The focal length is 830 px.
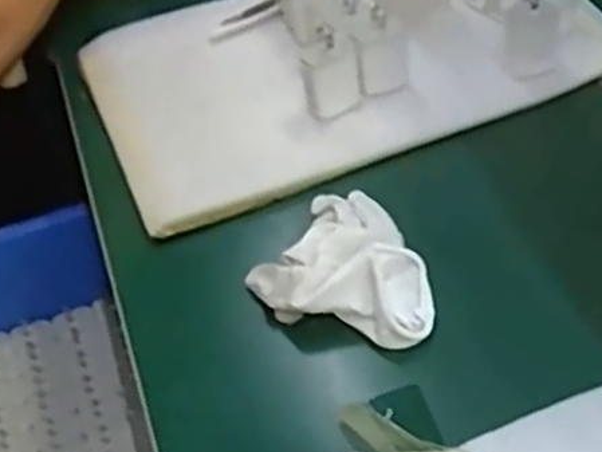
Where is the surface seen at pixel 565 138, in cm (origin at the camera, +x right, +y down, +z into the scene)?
(20.5, -6.7, 63.5)

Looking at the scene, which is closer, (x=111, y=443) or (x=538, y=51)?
(x=538, y=51)

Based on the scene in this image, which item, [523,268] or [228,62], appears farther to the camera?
[228,62]

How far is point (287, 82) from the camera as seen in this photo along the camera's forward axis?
0.70m

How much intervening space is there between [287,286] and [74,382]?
0.34 metres

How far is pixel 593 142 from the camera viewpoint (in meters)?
0.63

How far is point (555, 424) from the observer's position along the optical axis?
0.43m

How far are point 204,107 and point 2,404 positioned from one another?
0.33m

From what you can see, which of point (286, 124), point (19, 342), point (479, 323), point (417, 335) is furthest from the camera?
point (19, 342)

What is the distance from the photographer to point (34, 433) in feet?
2.44

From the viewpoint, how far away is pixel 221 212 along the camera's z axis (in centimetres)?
60.7

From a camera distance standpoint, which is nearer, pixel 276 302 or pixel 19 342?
pixel 276 302

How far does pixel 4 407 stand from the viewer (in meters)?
0.77

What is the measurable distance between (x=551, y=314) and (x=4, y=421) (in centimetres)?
48.5

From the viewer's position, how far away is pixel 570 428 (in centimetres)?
43.0

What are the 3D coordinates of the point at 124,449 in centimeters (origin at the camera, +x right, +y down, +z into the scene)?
(-15.1, 19.4, 71.6)

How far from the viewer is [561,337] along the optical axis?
24.81 inches

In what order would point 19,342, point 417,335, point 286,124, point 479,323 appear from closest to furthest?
point 417,335, point 479,323, point 286,124, point 19,342

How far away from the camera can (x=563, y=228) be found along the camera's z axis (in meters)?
0.63

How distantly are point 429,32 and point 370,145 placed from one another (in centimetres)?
9.6

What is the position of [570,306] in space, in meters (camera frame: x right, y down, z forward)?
(0.212, 0.063, 0.631)

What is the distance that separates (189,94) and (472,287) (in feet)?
0.94

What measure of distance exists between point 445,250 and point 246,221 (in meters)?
0.15
